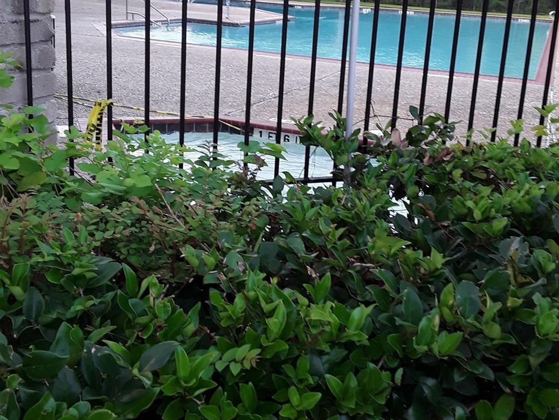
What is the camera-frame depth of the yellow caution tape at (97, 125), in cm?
211.8
